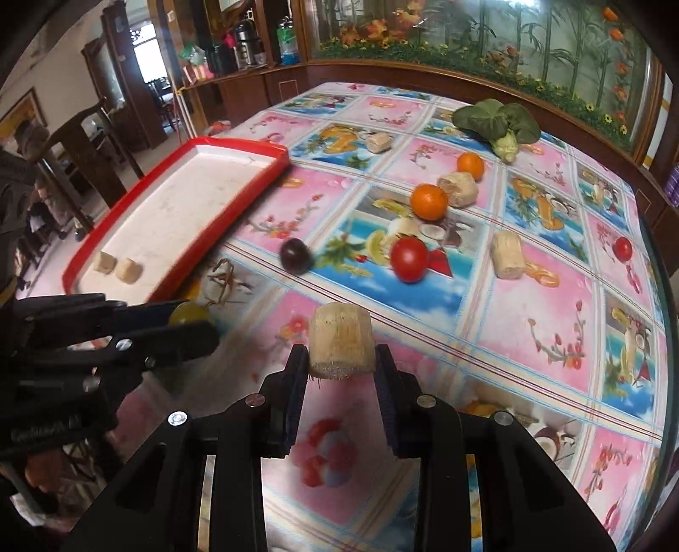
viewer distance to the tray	25.5 cm
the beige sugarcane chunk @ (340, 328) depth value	11.1 cm
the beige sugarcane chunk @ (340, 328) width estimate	2.9 cm
